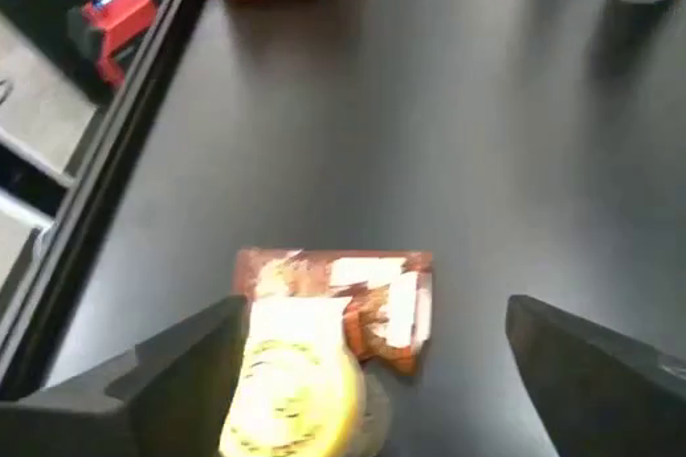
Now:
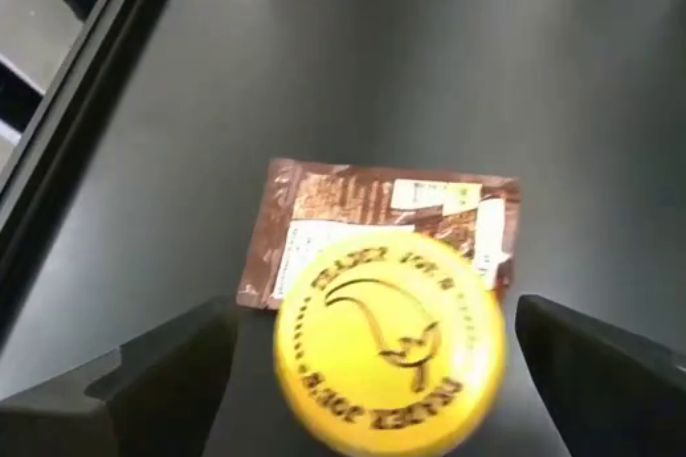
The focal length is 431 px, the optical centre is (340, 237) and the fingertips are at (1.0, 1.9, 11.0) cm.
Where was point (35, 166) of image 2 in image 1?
[65, 244]
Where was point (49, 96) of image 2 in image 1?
[74, 188]
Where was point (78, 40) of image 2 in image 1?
[93, 134]
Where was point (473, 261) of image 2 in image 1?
[388, 327]
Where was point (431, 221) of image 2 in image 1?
[358, 294]
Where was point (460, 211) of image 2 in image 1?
[380, 285]
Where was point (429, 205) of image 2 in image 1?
[357, 282]
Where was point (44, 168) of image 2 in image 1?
[70, 247]
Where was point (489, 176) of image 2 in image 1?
[411, 252]
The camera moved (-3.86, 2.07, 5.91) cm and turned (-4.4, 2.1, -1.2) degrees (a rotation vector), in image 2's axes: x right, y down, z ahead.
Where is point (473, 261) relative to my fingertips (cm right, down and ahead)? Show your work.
Same point in image 1: (388, 327)
Lens distortion: small
Corrected for the turn = (388, 327) rotated by (4.4, -2.1, 1.2) degrees = (370, 293)
Disparity in x = 370 - 473 = -103 px
Pixels from centre = 370 - 340 = 30 px
Depth = (focal length × move right - pixels from centre × move ahead) / disparity = (431 × (-3.86) - 30 × 5.91) / (-103) = (-1663.66 - 177.3) / (-103) = -1840.96 / (-103) = 17.9 cm
Right of the camera = (x - centre x) × depth / focal length = (473 - 340) × 17.9 / 431 = 5.5 cm
Down from the camera = (y - centre y) × depth / focal length = (261 - 237) × 17.9 / 431 = 1.0 cm
Offset = (right, down, depth) - fingertips = (5.5, 1.0, 17.9) - (1.0, 1.9, 11.0) = (4.5, -0.9, 6.9) cm
Between the fingers? no
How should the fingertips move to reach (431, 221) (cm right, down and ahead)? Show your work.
Same point in image 1: (358, 294)
Lens distortion: small
Corrected for the turn = (358, 294) rotated by (4.4, -2.1, 1.2) degrees = (341, 261)
Disparity in x = 341 - 431 = -90 px
Pixels from centre = 341 - 340 = 1 px
Depth = (focal length × move right - pixels from centre × move ahead) / disparity = (431 × (-3.86) - 1 × 5.91) / (-90) = (-1663.66 - 5.91) / (-90) = -1669.57 / (-90) = 18.6 cm
Right of the camera = (x - centre x) × depth / focal length = (431 - 340) × 18.6 / 431 = 3.9 cm
Down from the camera = (y - centre y) × depth / focal length = (221 - 237) × 18.6 / 431 = -0.7 cm
Offset = (right, down, depth) - fingertips = (3.9, -0.7, 18.6) - (1.0, 1.9, 11.0) = (2.9, -2.6, 7.6) cm
Between the fingers? no
